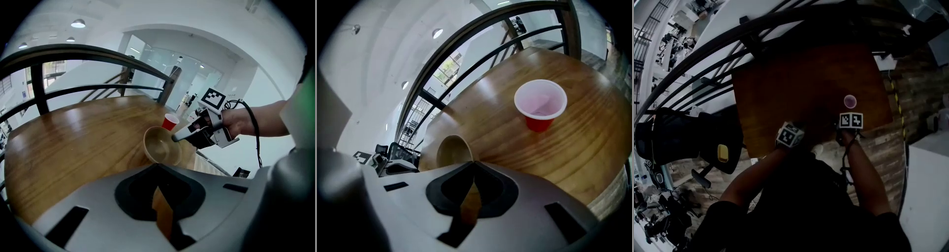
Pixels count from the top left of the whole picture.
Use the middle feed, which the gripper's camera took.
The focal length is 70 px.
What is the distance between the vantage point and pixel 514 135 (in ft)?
0.568

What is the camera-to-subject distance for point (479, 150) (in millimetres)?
215

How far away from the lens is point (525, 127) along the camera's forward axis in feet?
0.541

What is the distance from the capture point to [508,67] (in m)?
0.315

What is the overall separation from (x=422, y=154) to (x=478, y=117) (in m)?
0.510

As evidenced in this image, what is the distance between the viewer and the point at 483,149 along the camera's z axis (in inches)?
8.28

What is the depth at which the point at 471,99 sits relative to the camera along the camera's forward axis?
379 millimetres

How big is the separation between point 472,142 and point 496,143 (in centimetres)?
8.5

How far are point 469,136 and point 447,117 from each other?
255 millimetres

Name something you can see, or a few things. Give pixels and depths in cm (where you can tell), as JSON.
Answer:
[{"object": "red cup", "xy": [541, 104]}, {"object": "bowl", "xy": [452, 150], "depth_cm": 15.9}]

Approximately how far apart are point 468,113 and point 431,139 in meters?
0.345

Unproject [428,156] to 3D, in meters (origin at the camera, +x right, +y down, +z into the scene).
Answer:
(-0.278, 0.191, 0.397)

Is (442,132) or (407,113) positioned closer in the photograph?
(442,132)

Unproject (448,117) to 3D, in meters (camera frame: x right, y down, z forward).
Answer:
(-0.157, -0.046, 0.442)

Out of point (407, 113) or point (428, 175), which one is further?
point (407, 113)

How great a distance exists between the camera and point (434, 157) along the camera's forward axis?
0.350 metres

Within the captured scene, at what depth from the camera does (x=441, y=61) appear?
33.6 centimetres

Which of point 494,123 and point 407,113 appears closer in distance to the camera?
point 494,123
